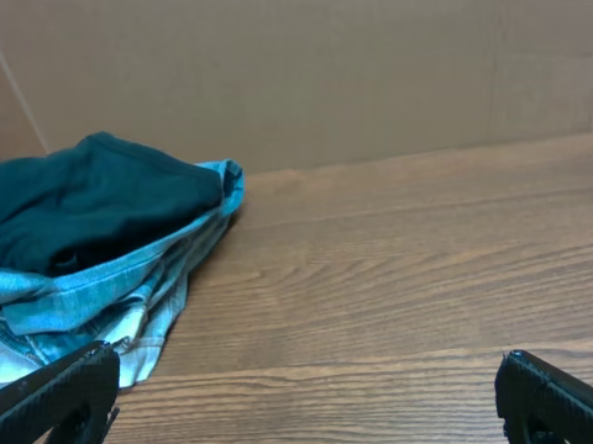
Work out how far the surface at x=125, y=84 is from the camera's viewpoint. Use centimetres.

56.8 cm

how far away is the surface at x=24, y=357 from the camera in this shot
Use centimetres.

29.7 cm

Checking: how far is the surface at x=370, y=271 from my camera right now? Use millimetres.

381 mm

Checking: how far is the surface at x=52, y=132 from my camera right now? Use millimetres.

610 mm

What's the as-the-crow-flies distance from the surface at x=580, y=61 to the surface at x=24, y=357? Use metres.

0.706 m

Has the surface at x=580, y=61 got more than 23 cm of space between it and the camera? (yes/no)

yes

